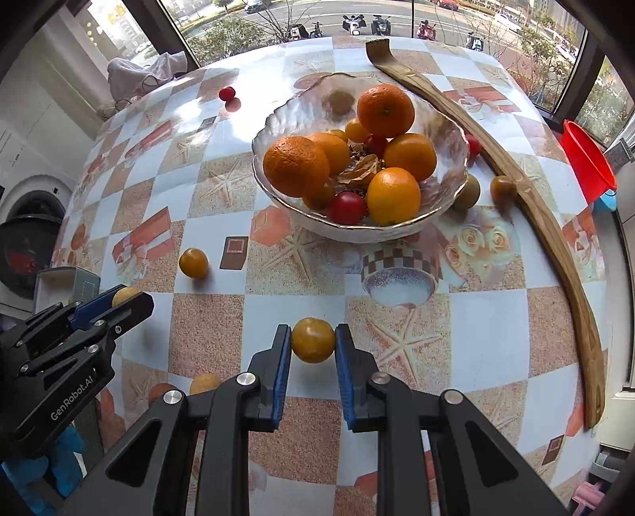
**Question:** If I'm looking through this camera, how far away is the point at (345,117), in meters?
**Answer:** Depth: 0.165 meters.

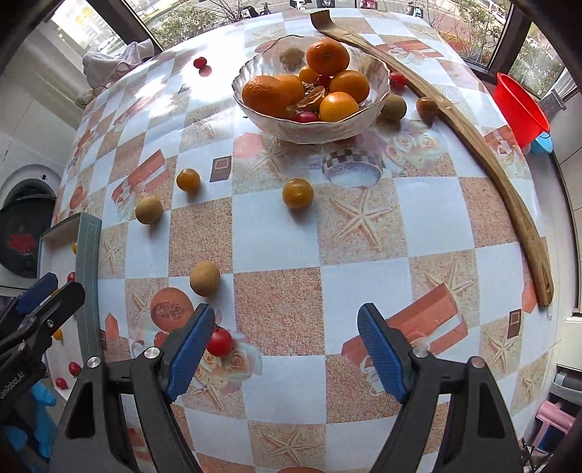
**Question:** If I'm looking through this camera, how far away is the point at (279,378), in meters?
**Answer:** Depth: 0.148 meters.

